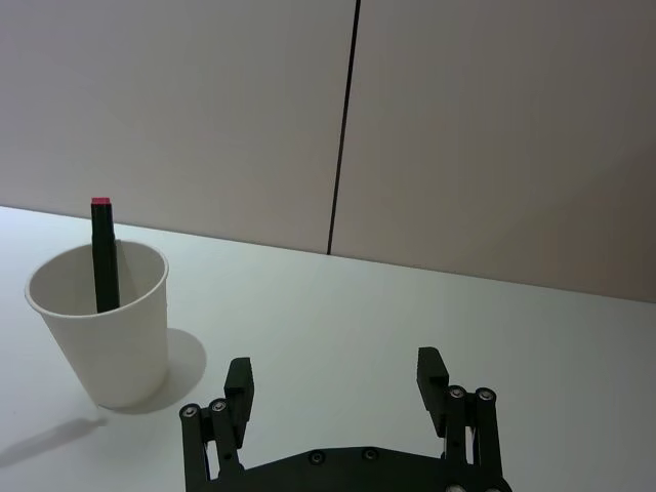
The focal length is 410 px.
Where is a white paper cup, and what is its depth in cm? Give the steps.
Position in the image: (115, 349)
Edges: (64, 351), (165, 285)
Size in pixels = √((165 − 64)² + (351 − 285)²) = 121 px
Physical size ≈ 7.9 cm
Distance from the camera = focal length × physical size / size in pixels = 410 × 7.9 / 121 = 26.8 cm
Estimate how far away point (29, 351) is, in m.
0.36
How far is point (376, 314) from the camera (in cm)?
44.8
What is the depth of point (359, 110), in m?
0.42
